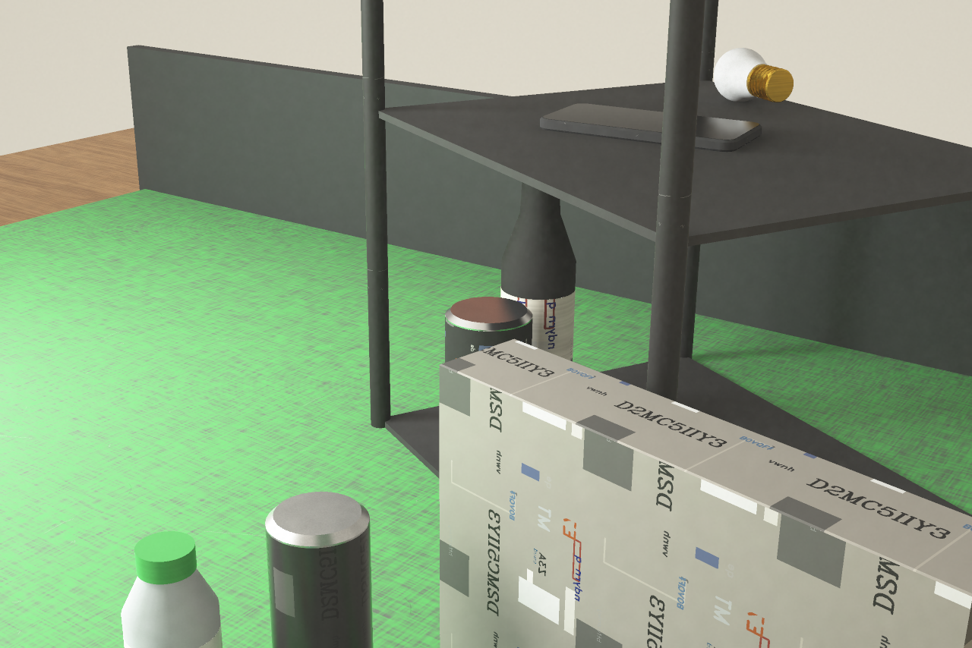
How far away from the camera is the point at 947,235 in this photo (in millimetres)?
1136

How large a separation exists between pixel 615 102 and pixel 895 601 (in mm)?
576

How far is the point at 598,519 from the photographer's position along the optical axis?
609 millimetres

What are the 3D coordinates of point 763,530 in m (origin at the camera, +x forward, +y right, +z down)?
(0.534, 0.118, 0.088)

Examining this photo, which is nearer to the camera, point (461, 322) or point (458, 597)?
point (458, 597)

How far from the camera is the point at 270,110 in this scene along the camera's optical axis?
5.174ft

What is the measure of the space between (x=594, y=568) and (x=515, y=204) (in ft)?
2.70

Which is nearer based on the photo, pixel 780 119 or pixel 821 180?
pixel 821 180

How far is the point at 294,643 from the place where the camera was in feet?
2.10

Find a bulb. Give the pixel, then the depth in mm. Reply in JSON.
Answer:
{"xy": [751, 77], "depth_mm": 961}

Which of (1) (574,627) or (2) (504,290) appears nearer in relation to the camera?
(1) (574,627)

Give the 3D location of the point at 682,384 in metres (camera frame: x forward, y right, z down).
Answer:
(1.123, 0.176, 0.054)

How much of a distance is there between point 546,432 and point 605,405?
3.2cm

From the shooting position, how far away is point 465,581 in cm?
70.1

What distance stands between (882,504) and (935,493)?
1.487ft

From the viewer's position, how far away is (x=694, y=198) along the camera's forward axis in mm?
721

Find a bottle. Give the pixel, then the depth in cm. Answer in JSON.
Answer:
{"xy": [170, 597], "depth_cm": 62.8}

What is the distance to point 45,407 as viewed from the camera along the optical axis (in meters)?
1.07

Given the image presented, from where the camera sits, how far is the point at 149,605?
2.060 ft
